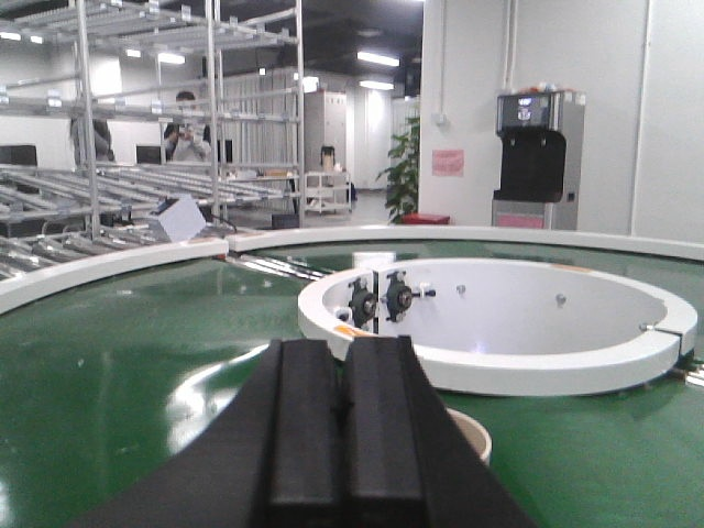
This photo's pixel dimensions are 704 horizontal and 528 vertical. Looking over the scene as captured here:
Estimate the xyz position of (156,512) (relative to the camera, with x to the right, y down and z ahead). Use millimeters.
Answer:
(-23, 34, 69)

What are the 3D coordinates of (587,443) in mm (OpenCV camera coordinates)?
(229, 192, 510)

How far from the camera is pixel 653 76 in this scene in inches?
132.27

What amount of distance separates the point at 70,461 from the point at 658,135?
12.232 feet

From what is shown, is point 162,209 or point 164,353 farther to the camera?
point 162,209

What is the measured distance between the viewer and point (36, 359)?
712mm

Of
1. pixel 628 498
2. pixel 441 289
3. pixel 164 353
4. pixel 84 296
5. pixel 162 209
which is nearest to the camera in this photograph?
pixel 628 498

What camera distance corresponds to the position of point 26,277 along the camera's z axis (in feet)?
3.31

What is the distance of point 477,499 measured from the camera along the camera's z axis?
0.248 feet

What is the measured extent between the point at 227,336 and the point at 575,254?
104.5 cm

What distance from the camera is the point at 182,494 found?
7.3cm

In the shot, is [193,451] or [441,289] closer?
[193,451]

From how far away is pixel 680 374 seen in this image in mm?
673

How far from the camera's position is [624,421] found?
551 mm

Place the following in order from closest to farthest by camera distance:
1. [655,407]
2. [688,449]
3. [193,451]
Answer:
[193,451]
[688,449]
[655,407]

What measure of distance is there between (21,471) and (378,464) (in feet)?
1.63

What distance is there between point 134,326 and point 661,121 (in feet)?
11.48

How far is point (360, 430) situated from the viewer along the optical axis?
90 millimetres

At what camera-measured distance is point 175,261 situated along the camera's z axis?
52.75 inches

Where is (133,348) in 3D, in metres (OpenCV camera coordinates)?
(-0.286, 0.152, 0.754)

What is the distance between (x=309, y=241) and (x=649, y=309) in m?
0.94

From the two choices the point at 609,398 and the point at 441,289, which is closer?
the point at 609,398

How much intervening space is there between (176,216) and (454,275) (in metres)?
1.04
